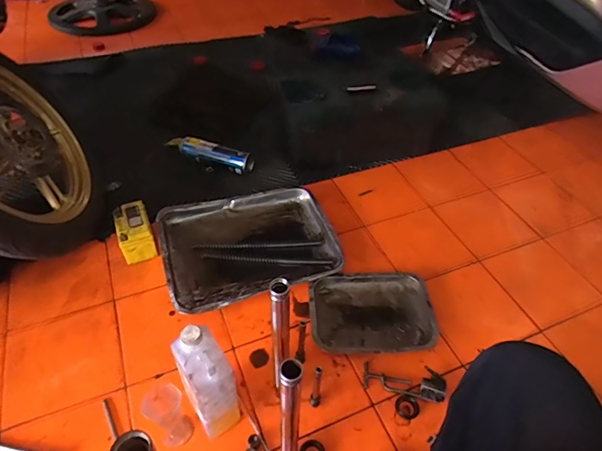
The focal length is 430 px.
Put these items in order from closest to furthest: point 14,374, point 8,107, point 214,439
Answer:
1. point 214,439
2. point 14,374
3. point 8,107

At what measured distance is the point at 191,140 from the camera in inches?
47.79

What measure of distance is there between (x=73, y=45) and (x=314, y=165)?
125.1cm

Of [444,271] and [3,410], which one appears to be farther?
[444,271]

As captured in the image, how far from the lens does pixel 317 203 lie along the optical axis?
1.070 m

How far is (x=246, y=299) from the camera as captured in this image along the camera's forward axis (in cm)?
89.5

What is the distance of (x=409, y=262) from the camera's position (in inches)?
40.53

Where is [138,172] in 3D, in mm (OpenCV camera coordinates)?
(-461, -151, 1217)

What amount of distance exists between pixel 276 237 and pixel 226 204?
0.149 m

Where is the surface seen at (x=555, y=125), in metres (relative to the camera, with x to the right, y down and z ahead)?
(0.803, -0.316, 1.330)

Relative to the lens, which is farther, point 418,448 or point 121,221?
point 121,221

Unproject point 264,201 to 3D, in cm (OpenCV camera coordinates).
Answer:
(-9.4, -6.2, 108.8)

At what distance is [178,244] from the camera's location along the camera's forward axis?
98.7cm

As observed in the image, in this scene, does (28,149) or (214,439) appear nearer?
(214,439)

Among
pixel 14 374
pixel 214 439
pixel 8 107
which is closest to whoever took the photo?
pixel 214 439

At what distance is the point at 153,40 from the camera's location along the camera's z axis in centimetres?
183.9

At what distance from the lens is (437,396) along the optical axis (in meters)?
0.756

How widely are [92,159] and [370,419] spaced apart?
96.6 cm

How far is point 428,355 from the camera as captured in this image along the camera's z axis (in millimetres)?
824

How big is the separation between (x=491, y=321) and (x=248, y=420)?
54.0 cm

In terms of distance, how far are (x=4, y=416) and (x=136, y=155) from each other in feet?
2.333

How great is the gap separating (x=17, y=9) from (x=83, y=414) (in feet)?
7.289

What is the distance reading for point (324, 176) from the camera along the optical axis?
126.2cm
